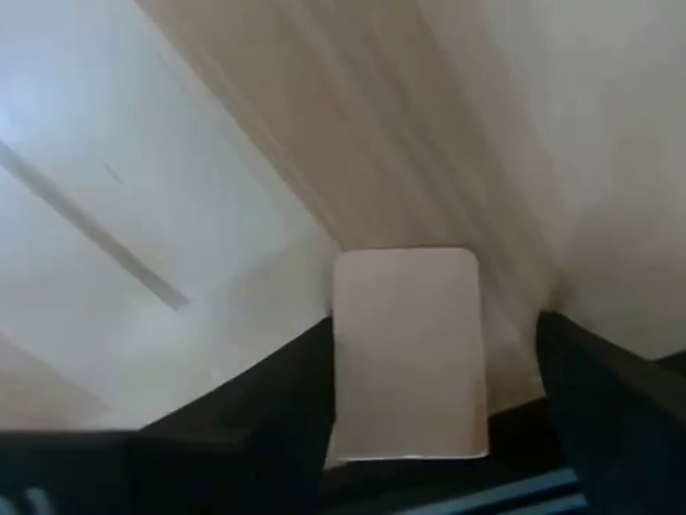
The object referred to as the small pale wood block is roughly 4.1 cm long.
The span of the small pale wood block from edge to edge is 2.9 cm.
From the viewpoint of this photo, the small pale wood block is 9.2 cm away.
